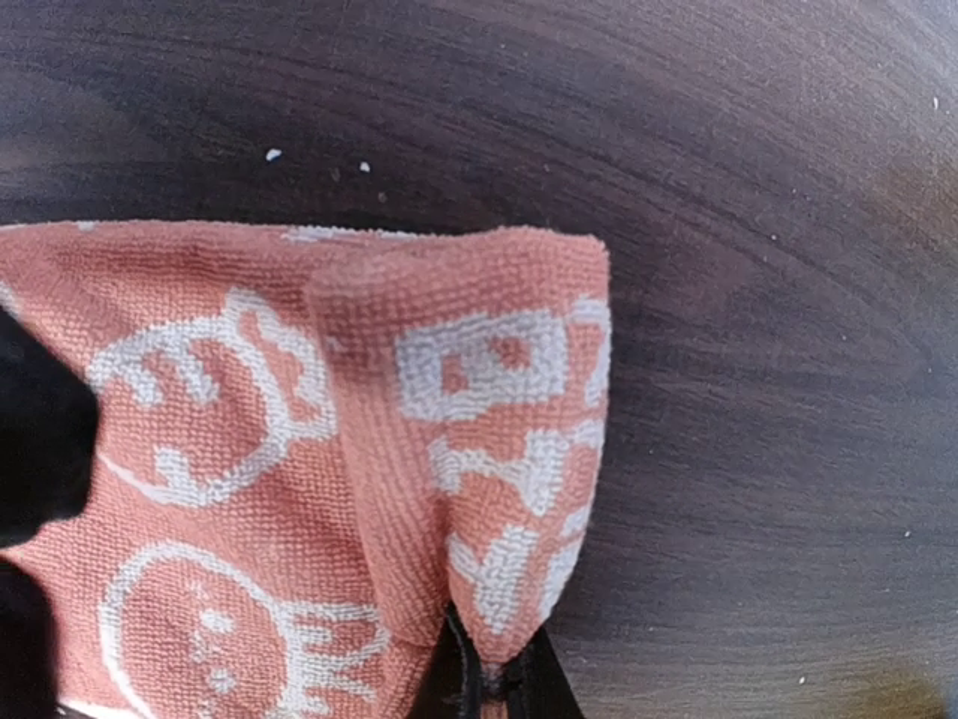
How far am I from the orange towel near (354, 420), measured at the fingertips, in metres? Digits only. 0.054
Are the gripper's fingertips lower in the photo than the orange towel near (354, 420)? yes
